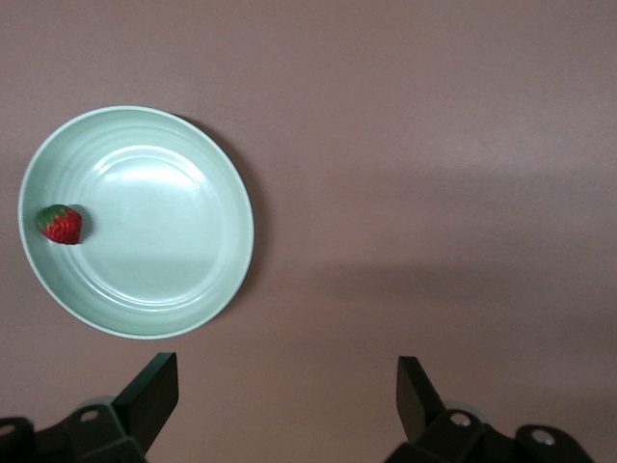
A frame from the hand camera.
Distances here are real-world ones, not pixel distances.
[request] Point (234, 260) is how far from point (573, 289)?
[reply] 12.4 in
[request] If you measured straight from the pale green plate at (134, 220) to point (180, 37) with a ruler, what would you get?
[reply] 6.3 in
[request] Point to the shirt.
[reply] not visible
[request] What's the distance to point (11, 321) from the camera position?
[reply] 14.0 in
